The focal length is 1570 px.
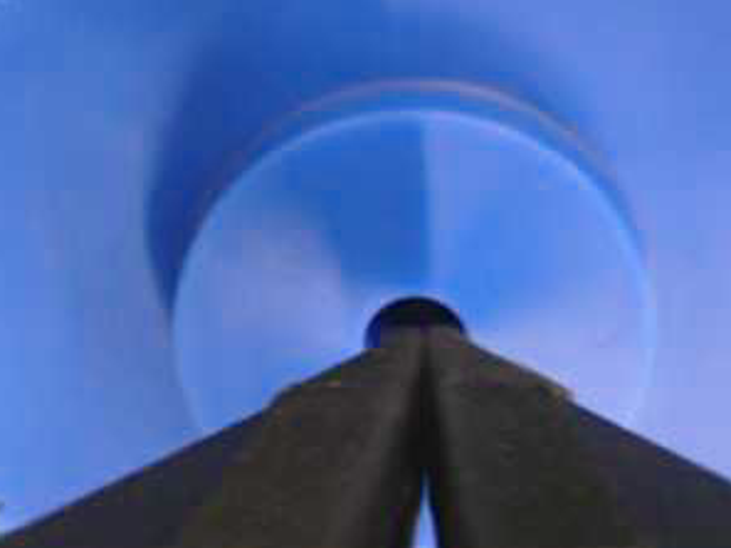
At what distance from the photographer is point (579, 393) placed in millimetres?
137

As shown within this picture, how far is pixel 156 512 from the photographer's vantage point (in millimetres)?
112

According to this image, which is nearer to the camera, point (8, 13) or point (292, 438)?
point (292, 438)

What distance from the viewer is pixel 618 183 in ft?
0.60

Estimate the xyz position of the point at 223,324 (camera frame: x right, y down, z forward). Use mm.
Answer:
(-16, 6, 183)

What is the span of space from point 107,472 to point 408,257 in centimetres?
6.6

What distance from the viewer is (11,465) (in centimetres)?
20.2

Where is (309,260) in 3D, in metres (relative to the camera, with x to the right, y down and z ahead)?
(-0.006, -0.002, 0.180)

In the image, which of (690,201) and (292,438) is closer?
(292,438)

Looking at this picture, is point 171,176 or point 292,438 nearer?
point 292,438

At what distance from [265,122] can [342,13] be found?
15 mm

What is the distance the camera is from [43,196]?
188 millimetres

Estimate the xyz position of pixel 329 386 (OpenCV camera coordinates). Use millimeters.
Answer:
(-3, 10, 140)

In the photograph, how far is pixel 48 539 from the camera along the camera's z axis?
10.6 centimetres

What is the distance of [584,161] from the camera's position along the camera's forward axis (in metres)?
0.18

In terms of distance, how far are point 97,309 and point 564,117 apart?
61 mm

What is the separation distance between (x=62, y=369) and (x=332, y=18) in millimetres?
55

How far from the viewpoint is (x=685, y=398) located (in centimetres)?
19.4

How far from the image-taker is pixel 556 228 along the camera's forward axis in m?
0.18

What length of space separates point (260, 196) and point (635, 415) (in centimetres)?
6.3
